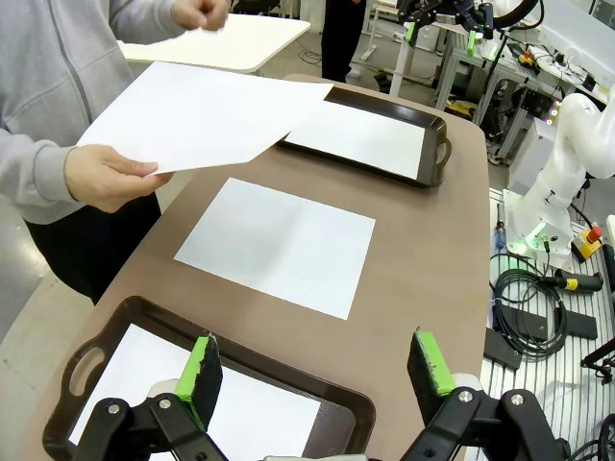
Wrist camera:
Operator: How long is the paper near (284, 245) at its longest point?
Robot: around 29.2 centimeters
Operator: Farther one, the white sheet near (261, 420) or the paper near (284, 245)?
Robot: the paper
